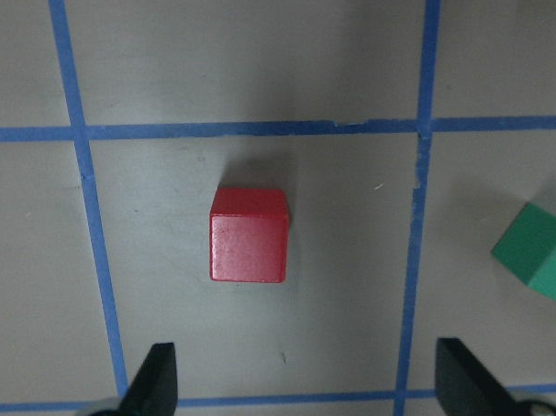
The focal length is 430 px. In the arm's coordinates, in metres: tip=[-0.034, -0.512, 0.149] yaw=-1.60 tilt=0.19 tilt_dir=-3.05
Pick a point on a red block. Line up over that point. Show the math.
Red block: pixel (250, 218)
Going straight down, the gripper lands at: (285, 237)
Gap right in the image ~ -0.022 m
Gap up in the image ~ 0.013 m
Image right, in the arm's axes = (cos(yaw), sin(yaw)) = (cos(-1.60), sin(-1.60)) = (-0.029, -1.000)
Image up, in the arm's axes = (-sin(yaw), cos(yaw)) = (1.000, -0.029)
Move = gap right * image right + gap up * image up = -0.022 * (-0.029, -1.000) + 0.013 * (1.000, -0.029) = (0.014, 0.022) m
Goal = tip + move = (-0.034, -0.512) + (0.014, 0.022) = (-0.020, -0.490) m
Length of the move = sqrt(0.014**2 + 0.022**2) = 0.026 m
Already lined up (within 0.02 m)? 0.026 >= 0.02, so no
